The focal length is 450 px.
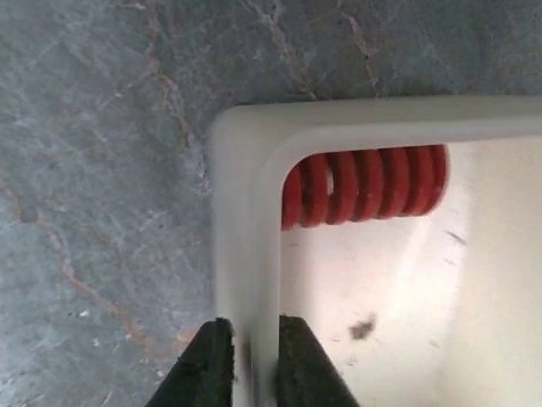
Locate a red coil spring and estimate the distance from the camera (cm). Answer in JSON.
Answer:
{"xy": [363, 183], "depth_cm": 12.7}

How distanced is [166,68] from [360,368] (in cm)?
13.1

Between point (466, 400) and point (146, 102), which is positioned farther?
point (466, 400)

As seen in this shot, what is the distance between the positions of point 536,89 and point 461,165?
0.040 m

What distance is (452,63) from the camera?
15.1 cm

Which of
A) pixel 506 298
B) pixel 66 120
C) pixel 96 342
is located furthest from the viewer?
pixel 506 298

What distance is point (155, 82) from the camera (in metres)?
0.122

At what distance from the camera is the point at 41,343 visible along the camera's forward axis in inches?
5.25

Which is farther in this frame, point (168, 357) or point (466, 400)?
point (466, 400)

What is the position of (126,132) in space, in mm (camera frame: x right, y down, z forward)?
(-40, -19, 123)

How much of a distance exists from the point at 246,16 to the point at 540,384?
0.152 meters

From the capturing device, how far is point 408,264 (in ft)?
0.555

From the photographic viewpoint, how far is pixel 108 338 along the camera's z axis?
14.0 centimetres

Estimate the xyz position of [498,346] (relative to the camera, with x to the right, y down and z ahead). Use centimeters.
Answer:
(8.4, 5.2, 16.8)

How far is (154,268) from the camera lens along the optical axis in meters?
0.138

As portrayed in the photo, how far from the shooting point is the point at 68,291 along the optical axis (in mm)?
131

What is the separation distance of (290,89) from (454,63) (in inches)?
2.32

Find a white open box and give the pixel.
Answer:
[244, 220]

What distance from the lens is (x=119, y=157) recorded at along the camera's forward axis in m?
0.124
